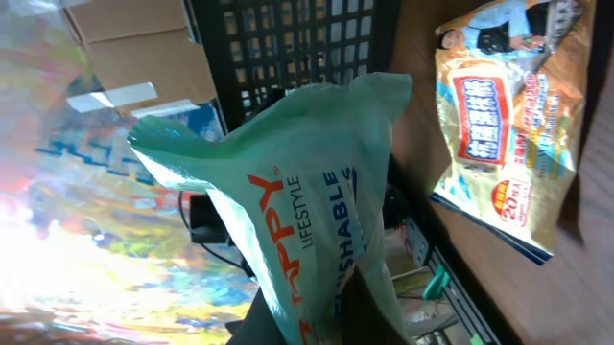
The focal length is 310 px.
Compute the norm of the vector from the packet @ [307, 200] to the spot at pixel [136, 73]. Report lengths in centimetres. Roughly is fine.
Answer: Approx. 98 cm
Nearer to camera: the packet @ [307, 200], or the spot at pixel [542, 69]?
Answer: The packet @ [307, 200]
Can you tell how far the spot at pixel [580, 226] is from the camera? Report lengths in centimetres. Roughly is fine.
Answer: Approx. 24 cm
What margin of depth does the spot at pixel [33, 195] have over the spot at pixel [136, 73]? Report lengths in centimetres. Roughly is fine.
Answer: Approx. 22 cm
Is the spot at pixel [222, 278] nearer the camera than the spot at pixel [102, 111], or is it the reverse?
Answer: The spot at pixel [102, 111]
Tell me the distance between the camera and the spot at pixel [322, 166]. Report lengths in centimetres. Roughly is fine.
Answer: Approx. 8 cm
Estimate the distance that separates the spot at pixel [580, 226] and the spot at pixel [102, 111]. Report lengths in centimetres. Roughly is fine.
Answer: Approx. 112 cm
